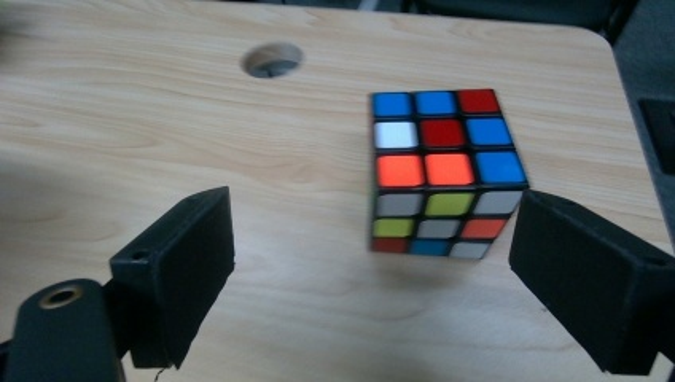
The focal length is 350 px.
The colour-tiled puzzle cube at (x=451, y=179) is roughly 5.6 cm across.
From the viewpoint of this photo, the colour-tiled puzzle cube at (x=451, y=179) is 13.1 cm away.
